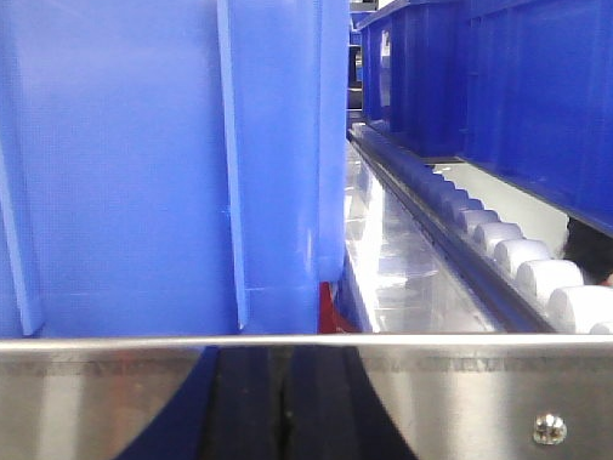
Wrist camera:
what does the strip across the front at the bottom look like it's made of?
shiny metal, maybe steel

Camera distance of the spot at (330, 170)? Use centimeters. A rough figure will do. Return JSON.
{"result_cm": 22}

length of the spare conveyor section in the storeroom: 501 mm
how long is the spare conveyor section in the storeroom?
501 mm

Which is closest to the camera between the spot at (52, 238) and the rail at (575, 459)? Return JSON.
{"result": "rail at (575, 459)"}

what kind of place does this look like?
some kind of industrial or warehouse setup

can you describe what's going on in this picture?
there's a big blue plastic bin up close on the left, with more blue bins further back on the right. a row of white rollers runs along a metal track on the right, and a shiny metal surface crosses the front. dark shapes, maybe the gripper or its reflection, show at the bottom.

